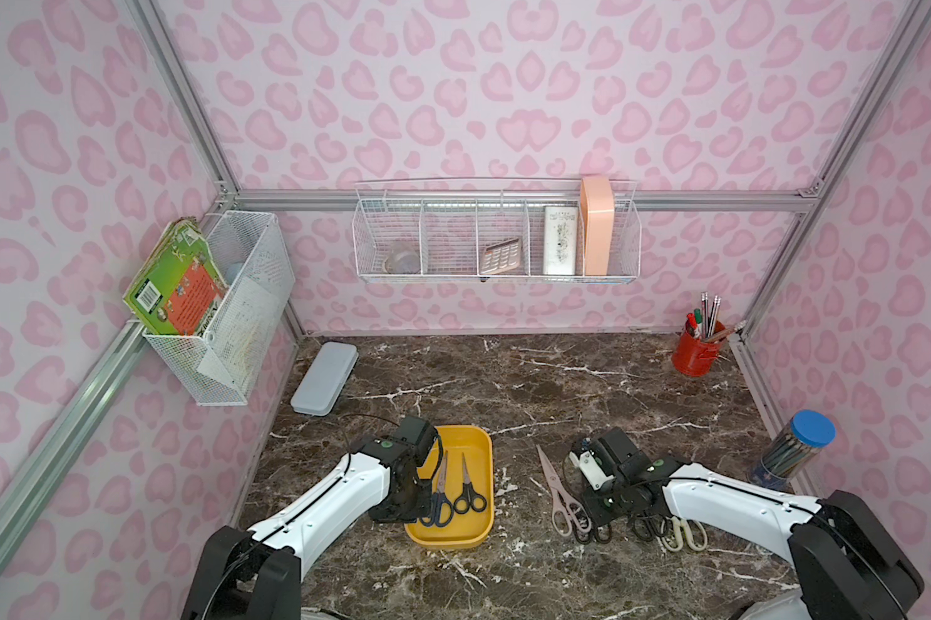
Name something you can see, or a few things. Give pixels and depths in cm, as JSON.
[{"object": "grey pencil case", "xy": [320, 385], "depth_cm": 110.2}, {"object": "tape roll on shelf", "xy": [400, 263], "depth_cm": 94.6}, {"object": "pens in cup", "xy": [702, 323], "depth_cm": 110.4}, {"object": "green red book", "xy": [180, 289], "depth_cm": 73.5}, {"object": "white mesh side basket", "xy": [253, 254], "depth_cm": 82.2}, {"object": "small calculator on shelf", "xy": [503, 256], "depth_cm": 96.3}]
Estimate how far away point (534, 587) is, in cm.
83.2
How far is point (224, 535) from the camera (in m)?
0.450
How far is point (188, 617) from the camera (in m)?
0.436
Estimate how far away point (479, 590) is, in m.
0.830
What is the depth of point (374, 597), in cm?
82.5
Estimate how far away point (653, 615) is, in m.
0.802
